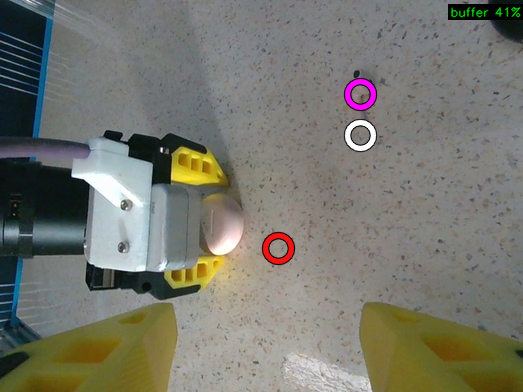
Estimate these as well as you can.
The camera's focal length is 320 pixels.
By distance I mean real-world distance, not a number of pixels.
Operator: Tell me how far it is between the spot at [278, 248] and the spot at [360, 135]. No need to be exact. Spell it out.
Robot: Ten centimetres.
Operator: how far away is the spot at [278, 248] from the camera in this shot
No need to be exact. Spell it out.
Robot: Twenty-three centimetres.
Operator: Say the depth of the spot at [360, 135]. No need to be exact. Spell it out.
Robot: Twenty centimetres.
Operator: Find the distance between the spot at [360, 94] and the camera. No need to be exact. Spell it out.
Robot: Twenty centimetres.
